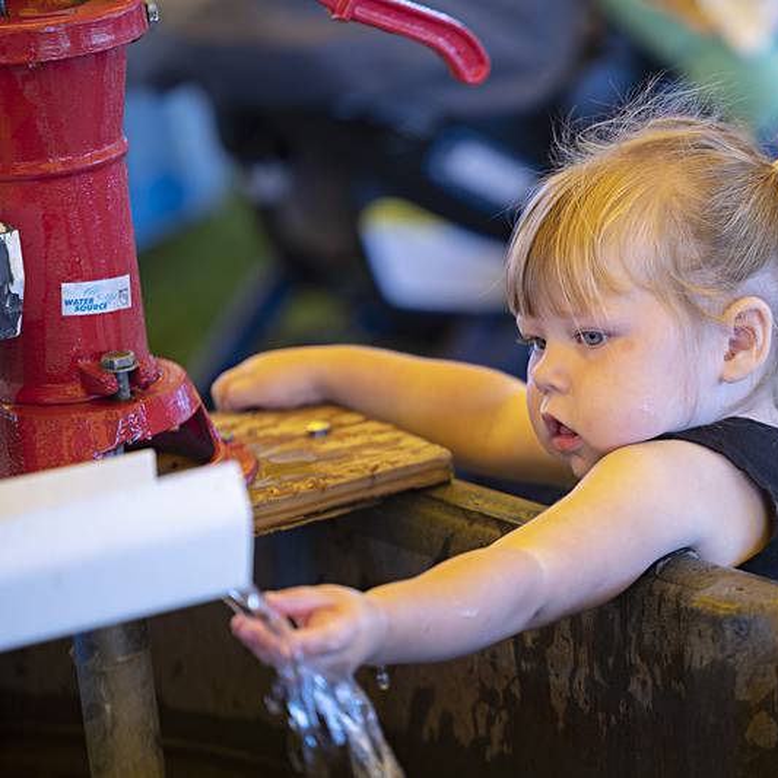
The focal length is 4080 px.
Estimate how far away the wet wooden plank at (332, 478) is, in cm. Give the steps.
Edge pixels: (253, 511), (450, 455)
Actual size ≈ 11.4 cm
Size in pixels = √((450 − 253)² + (511 − 455)²) = 205 px
Distance = focal length × actual size ÷ size in pixels = 4080 × 11.4 ÷ 205 = 226.9 cm
